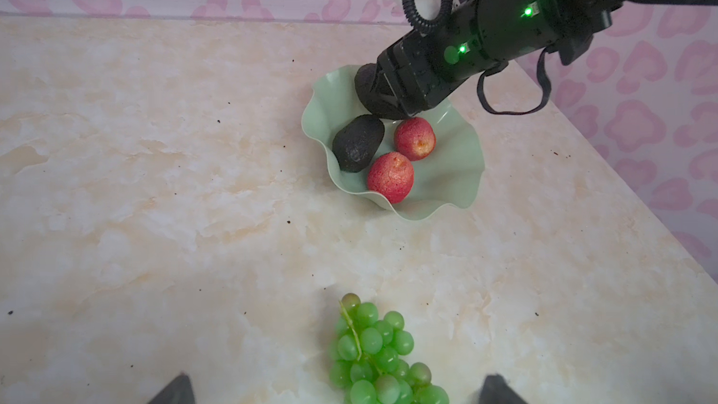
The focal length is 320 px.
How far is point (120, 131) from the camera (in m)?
0.352
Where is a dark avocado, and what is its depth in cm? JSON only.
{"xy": [357, 140], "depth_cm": 37.4}
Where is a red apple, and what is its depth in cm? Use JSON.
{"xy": [392, 168], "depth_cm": 36.4}
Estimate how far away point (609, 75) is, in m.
0.612
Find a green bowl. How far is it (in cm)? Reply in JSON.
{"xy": [446, 173], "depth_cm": 42.5}
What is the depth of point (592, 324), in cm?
38.9
